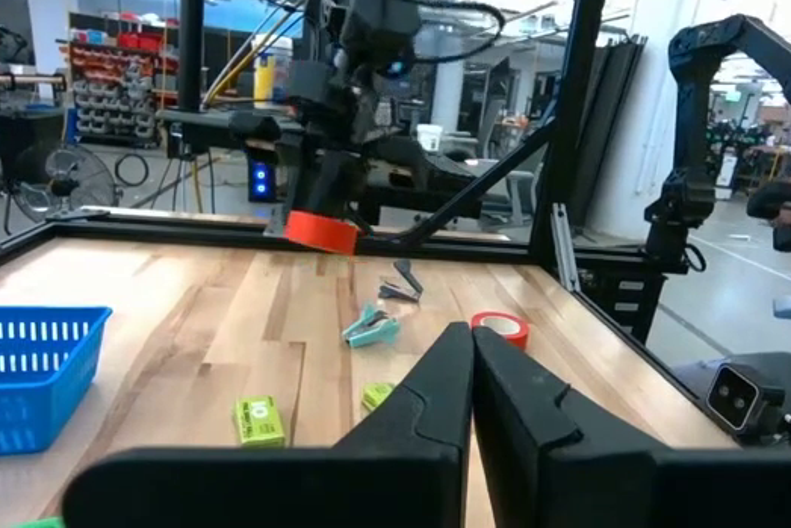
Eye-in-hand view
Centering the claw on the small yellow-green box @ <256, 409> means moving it 138 mm to the left and 174 mm down.
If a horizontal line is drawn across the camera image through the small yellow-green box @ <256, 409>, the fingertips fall above it.
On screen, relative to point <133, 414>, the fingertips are higher.
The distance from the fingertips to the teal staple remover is 415 mm.
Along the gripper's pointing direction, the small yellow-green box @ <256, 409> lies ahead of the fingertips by 208 mm.
